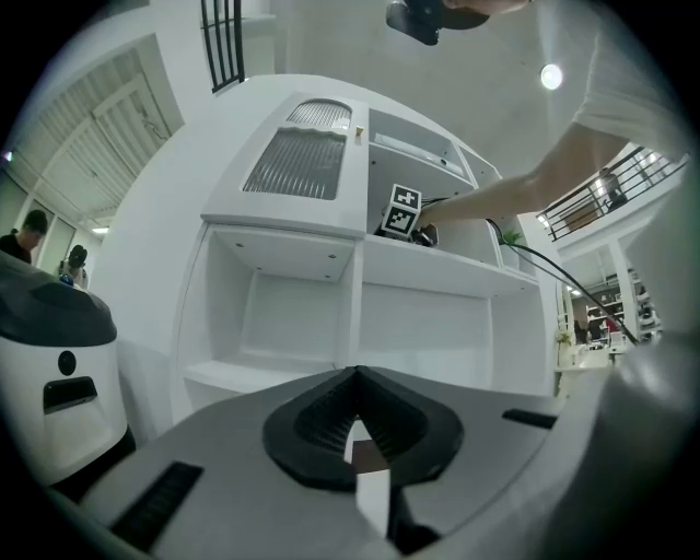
1. depth from camera for pixel x=407, y=203
Tell me briefly.
Close to 29.9 cm.
2. Pixel x=407, y=162 is further than pixel x=199, y=257 by how much? Tell me briefly.
By about 19.9 cm.
3. Which object, pixel x=420, y=349 or pixel x=288, y=348, has more distance to the camera? Tell me briefly.
I think pixel x=420, y=349.
4. Tell me the distance between the camera and pixel x=387, y=322. Tell me briefly.
I'd say 50.5 cm.
5. I want to know how far pixel x=409, y=319 is from the camera. Tell me briefly.
52.4 cm, roughly.
